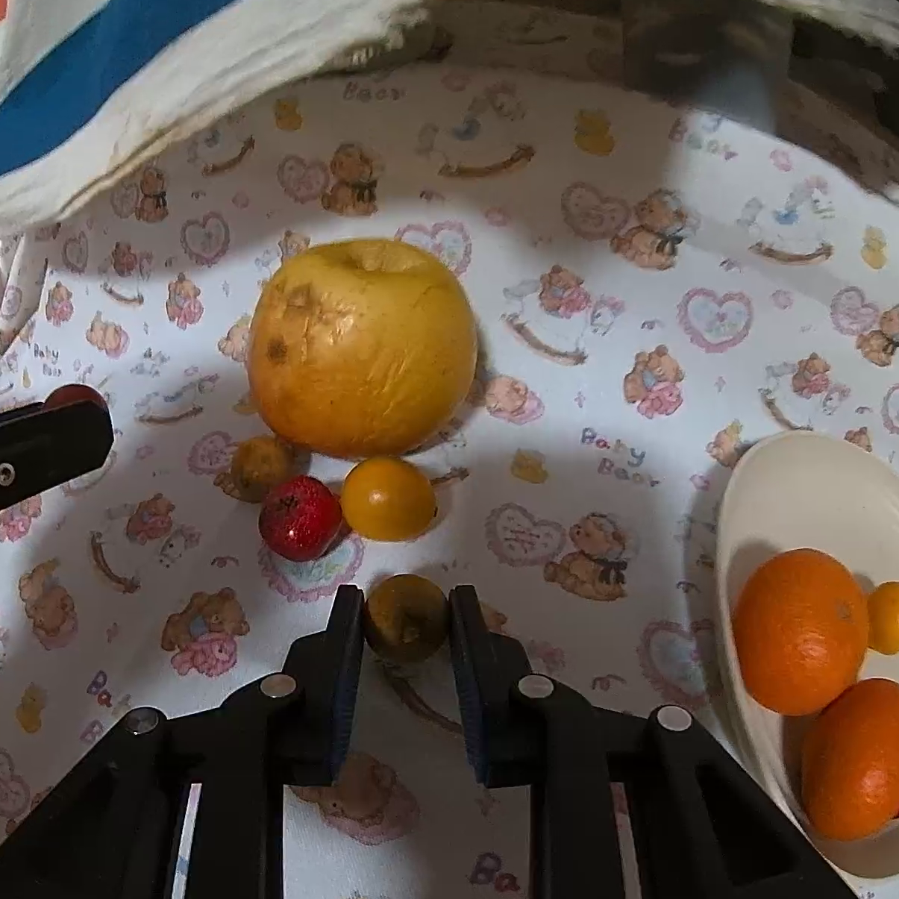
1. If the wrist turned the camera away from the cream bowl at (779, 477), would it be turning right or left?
left
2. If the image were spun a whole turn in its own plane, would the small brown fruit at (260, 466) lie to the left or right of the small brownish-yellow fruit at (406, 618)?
left
